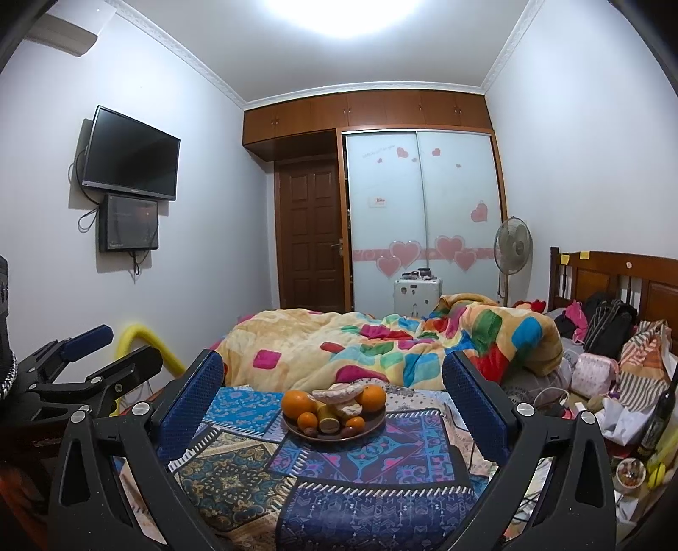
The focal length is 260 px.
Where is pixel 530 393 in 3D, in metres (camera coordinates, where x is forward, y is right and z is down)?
(0.574, 0.607, 0.343)

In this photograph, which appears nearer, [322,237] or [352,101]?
[352,101]

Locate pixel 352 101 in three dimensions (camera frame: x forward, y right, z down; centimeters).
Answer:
(211.9, 20.8, -175.2)

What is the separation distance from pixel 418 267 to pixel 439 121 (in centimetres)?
142.9

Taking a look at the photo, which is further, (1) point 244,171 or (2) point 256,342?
(1) point 244,171

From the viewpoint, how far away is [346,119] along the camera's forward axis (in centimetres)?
215.6

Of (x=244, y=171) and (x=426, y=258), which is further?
(x=244, y=171)

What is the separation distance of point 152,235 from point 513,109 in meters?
2.778

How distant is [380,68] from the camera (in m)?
1.773

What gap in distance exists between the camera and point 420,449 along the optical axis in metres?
0.336

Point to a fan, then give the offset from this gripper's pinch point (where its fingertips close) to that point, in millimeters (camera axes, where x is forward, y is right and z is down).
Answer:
(515, 250), offset (1427, 1336, -259)

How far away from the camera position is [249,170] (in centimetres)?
259.6

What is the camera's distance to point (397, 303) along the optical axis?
196.6 centimetres

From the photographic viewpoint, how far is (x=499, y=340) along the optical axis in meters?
0.658

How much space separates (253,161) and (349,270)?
165.7cm

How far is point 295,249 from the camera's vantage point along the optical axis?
120.70 inches

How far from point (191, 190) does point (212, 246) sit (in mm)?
502

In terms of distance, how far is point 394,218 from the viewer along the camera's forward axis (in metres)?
2.238
